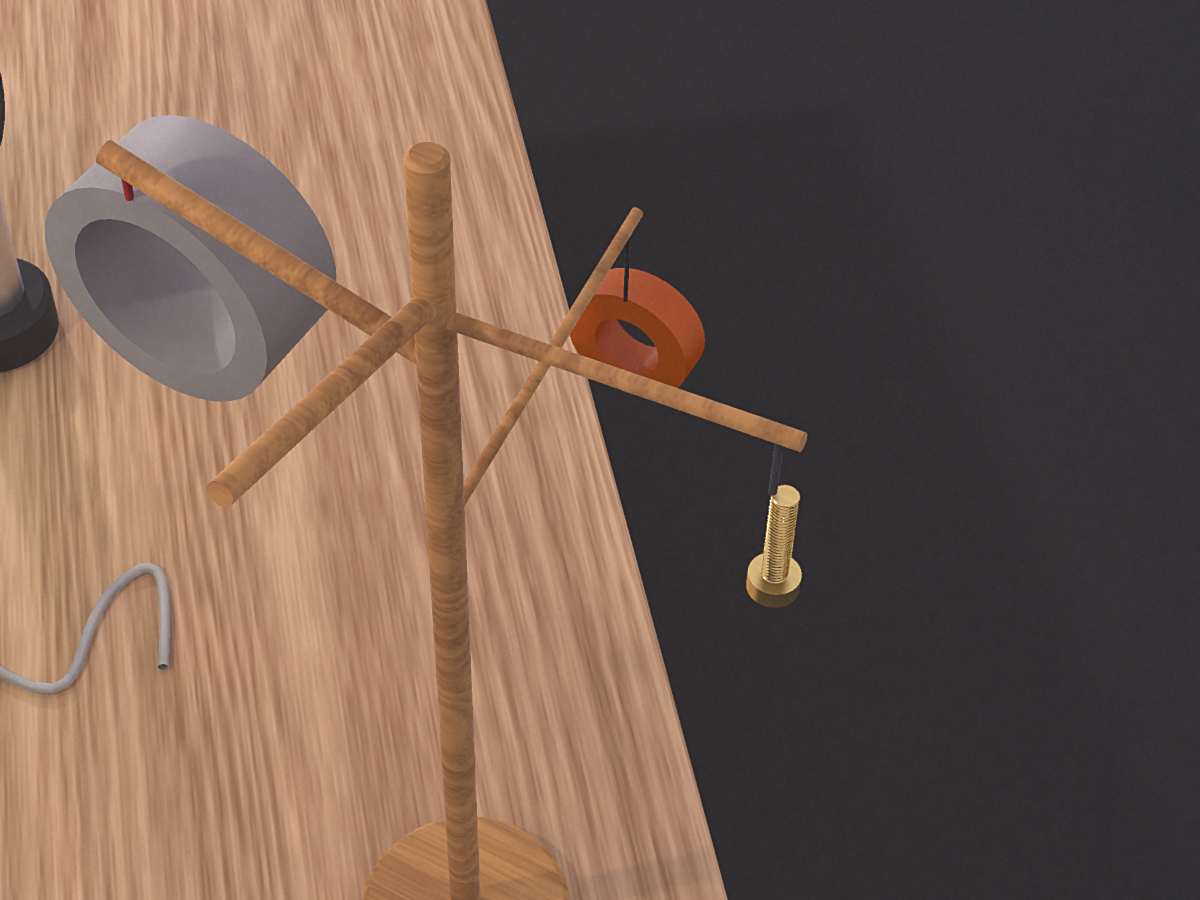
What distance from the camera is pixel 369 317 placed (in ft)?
2.467

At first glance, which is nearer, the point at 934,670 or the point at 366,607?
the point at 366,607

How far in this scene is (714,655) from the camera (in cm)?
210.7

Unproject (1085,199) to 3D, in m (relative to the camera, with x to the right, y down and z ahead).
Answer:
(0.592, -0.305, 2.560)

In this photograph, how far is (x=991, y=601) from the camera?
2.159 meters

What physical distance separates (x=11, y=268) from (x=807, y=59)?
162.7 cm

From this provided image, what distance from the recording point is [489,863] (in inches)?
42.24

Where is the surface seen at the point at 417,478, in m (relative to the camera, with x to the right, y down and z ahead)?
(-0.109, 0.017, 1.256)

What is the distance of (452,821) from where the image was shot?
98.4 cm

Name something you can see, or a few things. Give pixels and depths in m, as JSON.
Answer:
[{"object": "bolt", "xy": [776, 562], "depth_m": 0.730}]

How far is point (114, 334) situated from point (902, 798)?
1307 mm

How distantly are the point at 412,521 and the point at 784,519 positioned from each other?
55.0cm

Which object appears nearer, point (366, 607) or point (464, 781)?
point (464, 781)

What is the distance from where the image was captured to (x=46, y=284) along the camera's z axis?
130.8cm

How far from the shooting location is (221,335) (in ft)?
2.807

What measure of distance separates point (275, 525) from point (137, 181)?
19.31 inches

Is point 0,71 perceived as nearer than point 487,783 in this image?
No

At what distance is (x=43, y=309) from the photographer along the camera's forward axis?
129.6 cm
